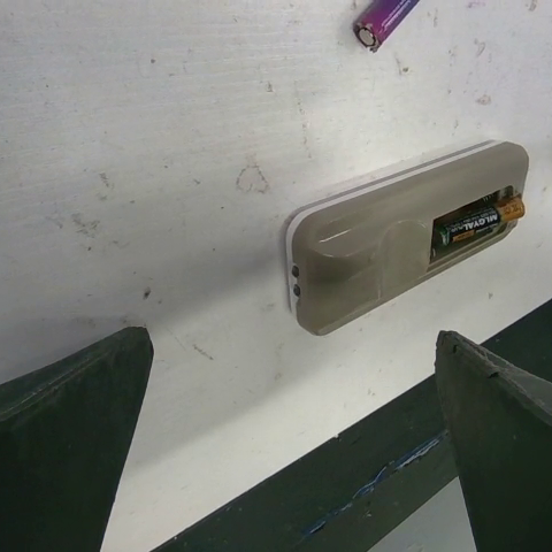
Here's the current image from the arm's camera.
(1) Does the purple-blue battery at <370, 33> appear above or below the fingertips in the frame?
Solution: above
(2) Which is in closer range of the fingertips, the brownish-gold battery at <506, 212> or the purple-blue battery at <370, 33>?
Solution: purple-blue battery
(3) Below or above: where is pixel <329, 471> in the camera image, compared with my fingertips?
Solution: below
